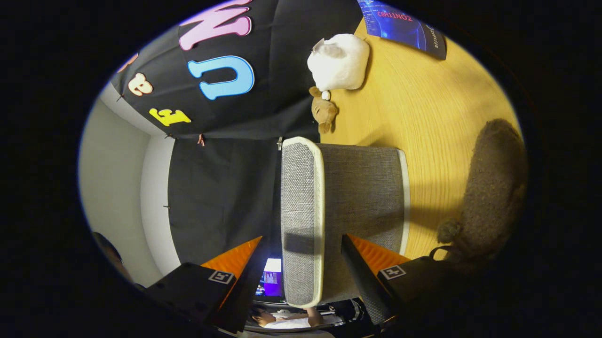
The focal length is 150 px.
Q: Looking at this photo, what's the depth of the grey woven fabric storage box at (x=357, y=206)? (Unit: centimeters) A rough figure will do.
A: 17 centimeters
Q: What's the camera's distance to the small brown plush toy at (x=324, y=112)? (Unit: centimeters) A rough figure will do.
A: 48 centimeters
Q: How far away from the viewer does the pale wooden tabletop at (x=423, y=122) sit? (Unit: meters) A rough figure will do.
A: 0.15 meters
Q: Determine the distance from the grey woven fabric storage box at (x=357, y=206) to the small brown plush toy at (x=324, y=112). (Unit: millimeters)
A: 416 millimeters
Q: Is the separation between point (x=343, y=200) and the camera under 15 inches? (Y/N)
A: Y
